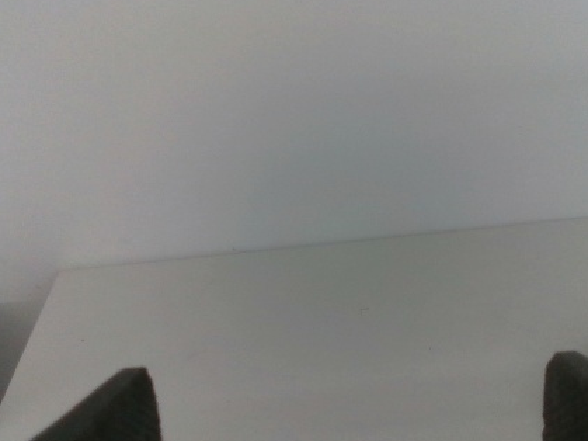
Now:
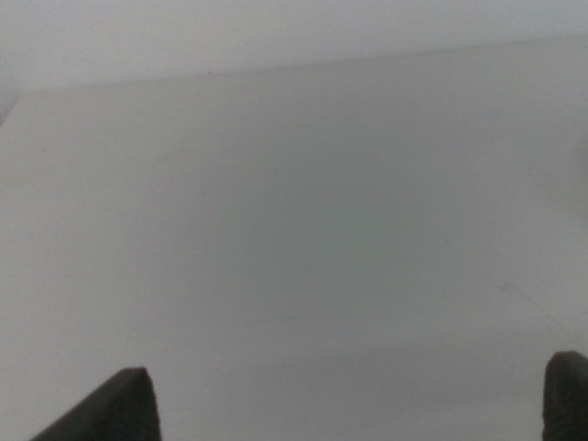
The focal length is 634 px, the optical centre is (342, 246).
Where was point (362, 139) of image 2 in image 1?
[374, 340]
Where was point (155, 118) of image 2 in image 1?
[184, 304]
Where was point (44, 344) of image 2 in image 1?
out of view
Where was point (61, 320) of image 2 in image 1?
out of view
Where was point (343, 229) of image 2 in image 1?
out of view
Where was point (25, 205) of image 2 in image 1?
hidden
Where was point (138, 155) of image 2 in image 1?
[169, 350]
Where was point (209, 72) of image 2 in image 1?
[234, 250]
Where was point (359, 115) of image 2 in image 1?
[372, 309]
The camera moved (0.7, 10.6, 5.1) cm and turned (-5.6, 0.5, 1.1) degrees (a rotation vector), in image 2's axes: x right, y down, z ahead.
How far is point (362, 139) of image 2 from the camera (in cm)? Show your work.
Match in image 1: (374, 340)
Lens distortion: small
Without the rotation = (374, 340) rotated by (5.6, -0.5, -1.1) degrees = (369, 277)
Shift in y = 277 − 139 = 138 px
Pixels from centre = 277 − 246 = 31 px
Depth = (focal length × move down − pixels from centre × move ahead) ÷ shift = (634 × 10.6 − 31 × 5.1) ÷ 138 = (6720.4 − 158.1) ÷ 138 = 6562.3 ÷ 138 = 47.6 cm
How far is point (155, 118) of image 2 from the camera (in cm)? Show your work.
Match in image 1: (184, 304)
Lens distortion: small
Without the rotation = (184, 304) rotated by (5.6, -0.5, -1.1) degrees = (179, 245)
Shift in y = 245 − 118 = 127 px
Pixels from centre = 245 − 246 = -1 px
Depth = (focal length × move down − pixels from centre × move ahead) ÷ shift = (634 × 10.6 − (-1) × 5.1) ÷ 127 = (6720.4 − (-5.1)) ÷ 127 = 6725.5 ÷ 127 = 53.0 cm
